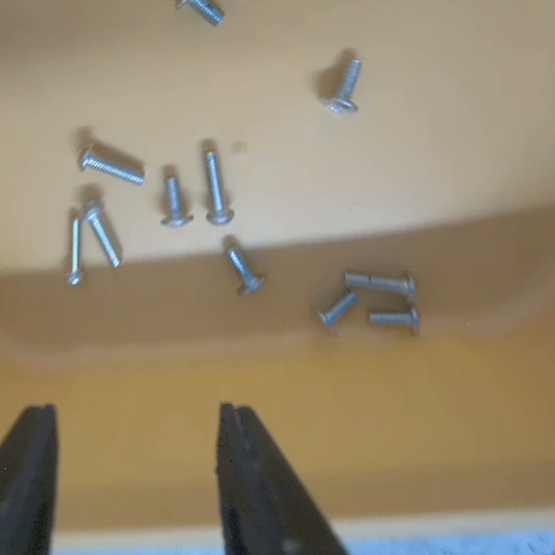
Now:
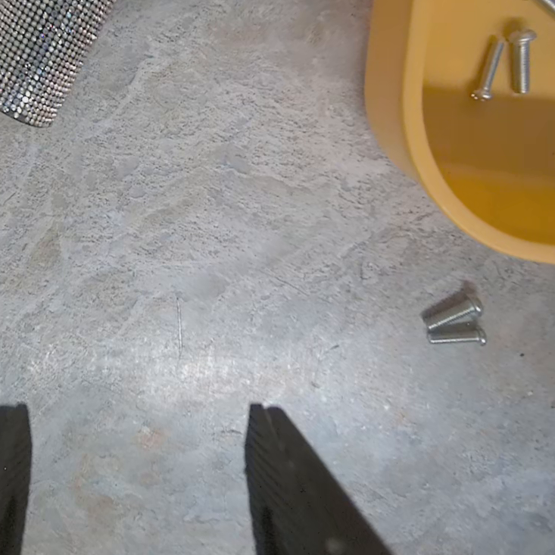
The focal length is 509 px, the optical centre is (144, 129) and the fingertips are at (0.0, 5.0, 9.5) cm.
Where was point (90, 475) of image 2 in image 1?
out of view
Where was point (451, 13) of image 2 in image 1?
[18, 197]
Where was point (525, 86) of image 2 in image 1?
[117, 257]
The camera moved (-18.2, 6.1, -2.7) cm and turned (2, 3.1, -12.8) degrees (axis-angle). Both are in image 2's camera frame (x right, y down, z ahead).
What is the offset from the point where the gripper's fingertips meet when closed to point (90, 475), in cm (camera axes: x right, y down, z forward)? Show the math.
In image 1: out of view, so can't triangulate
Depth: about 24.0 cm
Right of the camera: about -2.5 cm
Down from the camera: about 15.2 cm
From the fingertips = (right, down, depth) - fingertips = (-2.5, 15.2, 24.0) - (0.0, 5.0, 9.5) = (-2.5, 10.2, 14.5) cm
Between the fingers? no
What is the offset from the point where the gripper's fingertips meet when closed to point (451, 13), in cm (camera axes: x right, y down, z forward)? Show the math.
In image 1: (18, 197)
Lens distortion: small
Corrected for the turn = (18, 197) rotated by (-2, -3.1, 12.8) degrees = (-26, 183)
Shift in x = -26 - 451 = -477 px
Pixels from centre = -26 - 144 = -170 px
Depth = (focal length * move right - pixels from centre * move ahead) / shift = (509 * (-18.2) - (-170) * (-2.7)) / (-477) = (-9263.8 - 459) / (-477) = -9722.8 / (-477) = 20.4 cm
Right of the camera: about 12.4 cm
Down from the camera: about -4.4 cm
From the fingertips = (right, down, depth) - fingertips = (12.4, -4.4, 20.4) - (0.0, 5.0, 9.5) = (12.4, -9.4, 10.9) cm
Between the fingers? no
